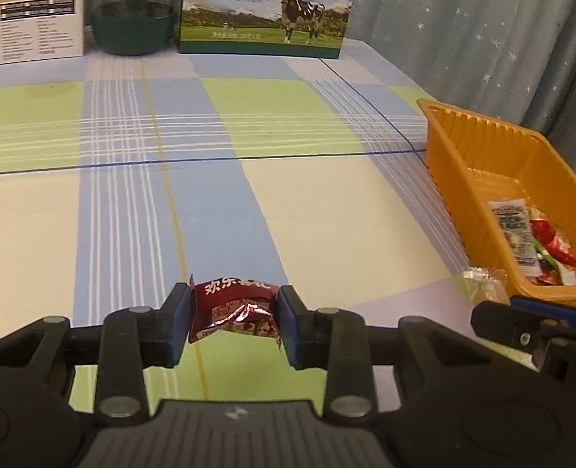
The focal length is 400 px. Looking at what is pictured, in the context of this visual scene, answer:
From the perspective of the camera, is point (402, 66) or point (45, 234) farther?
point (402, 66)

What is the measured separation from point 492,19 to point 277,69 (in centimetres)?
82.5

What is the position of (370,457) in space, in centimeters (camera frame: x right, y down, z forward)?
(1.4, 3.4, 5.3)

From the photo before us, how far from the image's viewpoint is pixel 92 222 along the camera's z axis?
10.66 inches

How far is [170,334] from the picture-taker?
0.330 ft

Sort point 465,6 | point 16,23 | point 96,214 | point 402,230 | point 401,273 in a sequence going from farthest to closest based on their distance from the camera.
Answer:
point 465,6 > point 16,23 > point 402,230 > point 401,273 > point 96,214

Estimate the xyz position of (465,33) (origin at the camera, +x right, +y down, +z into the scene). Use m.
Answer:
(0.541, -0.562, 0.963)

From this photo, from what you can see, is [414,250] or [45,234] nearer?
[45,234]

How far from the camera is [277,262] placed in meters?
0.289

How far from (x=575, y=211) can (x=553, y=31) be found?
88.6 cm

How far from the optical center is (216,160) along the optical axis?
1.169 feet

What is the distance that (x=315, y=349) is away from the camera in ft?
0.335

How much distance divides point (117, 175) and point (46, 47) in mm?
297

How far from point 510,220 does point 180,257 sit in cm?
27.9

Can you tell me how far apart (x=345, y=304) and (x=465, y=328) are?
0.339ft

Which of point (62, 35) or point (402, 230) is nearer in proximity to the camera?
point (402, 230)

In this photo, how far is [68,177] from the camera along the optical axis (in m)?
0.295

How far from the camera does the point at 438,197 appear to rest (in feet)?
1.304

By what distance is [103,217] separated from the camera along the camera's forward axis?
277 mm

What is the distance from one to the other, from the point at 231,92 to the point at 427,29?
64.9cm

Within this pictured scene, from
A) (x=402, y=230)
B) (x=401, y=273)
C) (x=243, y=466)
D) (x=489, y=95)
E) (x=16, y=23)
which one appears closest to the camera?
(x=243, y=466)

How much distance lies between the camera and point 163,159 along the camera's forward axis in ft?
1.110

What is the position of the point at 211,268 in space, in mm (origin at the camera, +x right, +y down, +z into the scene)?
(-53, 25, 271)
